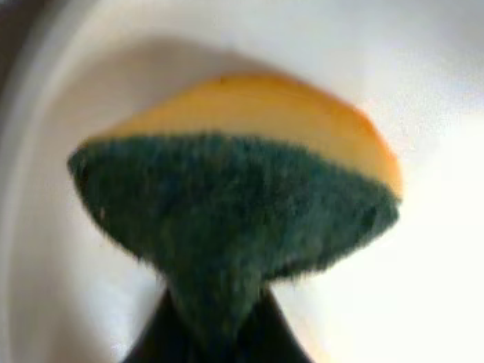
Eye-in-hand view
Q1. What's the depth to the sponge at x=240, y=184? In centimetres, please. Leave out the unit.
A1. 7.0

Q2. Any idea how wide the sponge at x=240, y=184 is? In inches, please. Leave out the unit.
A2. 1.8

